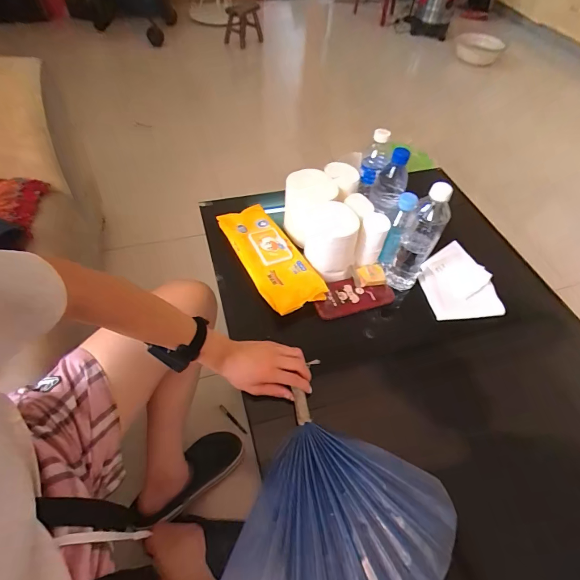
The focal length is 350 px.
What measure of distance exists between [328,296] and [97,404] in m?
0.437

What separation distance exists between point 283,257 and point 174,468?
501 mm

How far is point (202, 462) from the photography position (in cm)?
82.1

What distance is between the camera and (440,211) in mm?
591

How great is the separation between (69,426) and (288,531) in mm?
354

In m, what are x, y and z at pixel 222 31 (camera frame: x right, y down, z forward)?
(-0.373, -1.432, 1.953)

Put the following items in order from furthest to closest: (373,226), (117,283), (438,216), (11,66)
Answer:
(11,66), (373,226), (438,216), (117,283)

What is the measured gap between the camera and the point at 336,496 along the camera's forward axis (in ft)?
1.632

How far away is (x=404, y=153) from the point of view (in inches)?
25.59

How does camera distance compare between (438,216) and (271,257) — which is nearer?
(438,216)

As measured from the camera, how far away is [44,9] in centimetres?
190.7

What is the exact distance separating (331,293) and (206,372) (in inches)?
20.21

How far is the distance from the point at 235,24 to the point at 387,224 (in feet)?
6.190

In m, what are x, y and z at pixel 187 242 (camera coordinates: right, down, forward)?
(-0.379, -0.176, 1.305)

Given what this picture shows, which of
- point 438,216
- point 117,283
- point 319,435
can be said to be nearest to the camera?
point 117,283

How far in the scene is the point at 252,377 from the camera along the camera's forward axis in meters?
0.558

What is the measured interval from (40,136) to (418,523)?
1066 millimetres

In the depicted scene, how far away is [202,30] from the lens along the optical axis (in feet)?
6.421

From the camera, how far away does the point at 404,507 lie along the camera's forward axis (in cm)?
49.3

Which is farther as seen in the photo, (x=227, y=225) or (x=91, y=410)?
(x=227, y=225)

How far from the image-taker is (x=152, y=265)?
131.2 centimetres

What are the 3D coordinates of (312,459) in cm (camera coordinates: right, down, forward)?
(3.3, 25.1, 52.2)

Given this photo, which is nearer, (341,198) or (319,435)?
(319,435)
